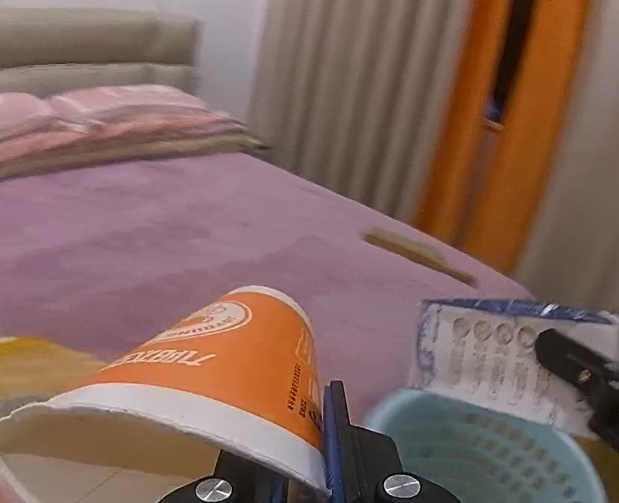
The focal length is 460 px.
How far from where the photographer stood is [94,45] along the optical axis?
1.860 metres

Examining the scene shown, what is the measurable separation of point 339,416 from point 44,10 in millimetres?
2297

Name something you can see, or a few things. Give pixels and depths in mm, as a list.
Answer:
- orange paper cup (205, 383): 89 mm
- purple bed (71, 249): 945 mm

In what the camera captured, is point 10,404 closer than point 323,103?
Yes

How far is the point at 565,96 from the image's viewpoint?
1.527 meters

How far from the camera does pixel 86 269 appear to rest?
0.877 m

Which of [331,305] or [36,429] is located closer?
[36,429]

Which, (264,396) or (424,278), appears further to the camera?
(424,278)

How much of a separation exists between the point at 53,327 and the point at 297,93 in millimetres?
2046

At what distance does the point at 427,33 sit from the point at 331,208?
3.251 feet

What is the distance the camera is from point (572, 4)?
1.387 metres

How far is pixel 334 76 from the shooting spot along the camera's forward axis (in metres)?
2.233

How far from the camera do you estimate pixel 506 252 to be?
1805 mm

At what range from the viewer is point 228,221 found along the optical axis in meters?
1.239

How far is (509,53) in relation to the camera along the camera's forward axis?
1683 mm

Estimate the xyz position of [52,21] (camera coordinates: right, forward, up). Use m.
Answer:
(-1.168, 1.668, 1.083)

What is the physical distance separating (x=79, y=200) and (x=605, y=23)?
6.258ft

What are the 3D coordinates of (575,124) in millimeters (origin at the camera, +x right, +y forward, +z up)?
(1011, 1494, 505)
